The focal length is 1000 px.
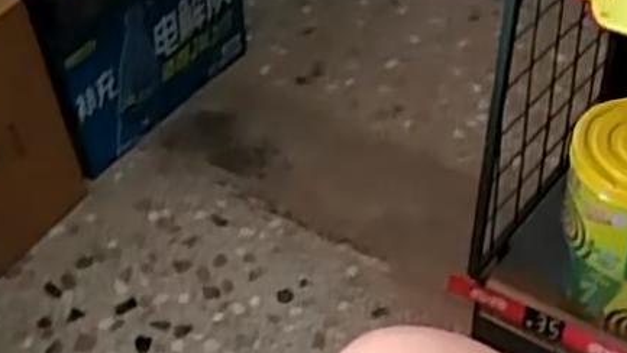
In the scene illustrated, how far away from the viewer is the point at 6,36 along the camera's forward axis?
1108 millimetres

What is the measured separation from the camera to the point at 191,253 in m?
1.260

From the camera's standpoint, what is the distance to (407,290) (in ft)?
3.975

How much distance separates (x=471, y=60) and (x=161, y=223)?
53.5 centimetres

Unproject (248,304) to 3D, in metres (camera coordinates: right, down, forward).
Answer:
(-0.077, 0.152, 1.190)

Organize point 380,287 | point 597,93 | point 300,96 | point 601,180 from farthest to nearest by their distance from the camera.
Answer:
point 300,96 → point 380,287 → point 597,93 → point 601,180

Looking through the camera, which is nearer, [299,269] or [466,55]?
[299,269]

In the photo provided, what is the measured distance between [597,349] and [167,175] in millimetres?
664

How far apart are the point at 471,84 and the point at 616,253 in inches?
25.85

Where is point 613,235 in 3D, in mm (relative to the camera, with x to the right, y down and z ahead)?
(253, 50, 829)

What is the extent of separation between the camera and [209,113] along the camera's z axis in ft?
4.768

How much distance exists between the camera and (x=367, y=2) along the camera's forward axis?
1.706m

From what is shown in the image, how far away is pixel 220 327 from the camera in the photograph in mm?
1169

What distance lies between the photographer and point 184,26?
1408mm

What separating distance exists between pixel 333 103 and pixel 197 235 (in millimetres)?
318

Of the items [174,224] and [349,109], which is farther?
[349,109]

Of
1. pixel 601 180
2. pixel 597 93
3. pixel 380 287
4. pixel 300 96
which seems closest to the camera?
pixel 601 180

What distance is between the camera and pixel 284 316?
1171 millimetres

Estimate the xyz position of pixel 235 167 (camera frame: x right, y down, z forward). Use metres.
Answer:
(-0.108, -0.013, 1.394)

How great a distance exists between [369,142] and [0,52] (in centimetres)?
51.9

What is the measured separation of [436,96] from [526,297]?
0.544 meters

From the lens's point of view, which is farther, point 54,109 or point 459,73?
point 459,73

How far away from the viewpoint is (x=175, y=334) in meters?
1.165
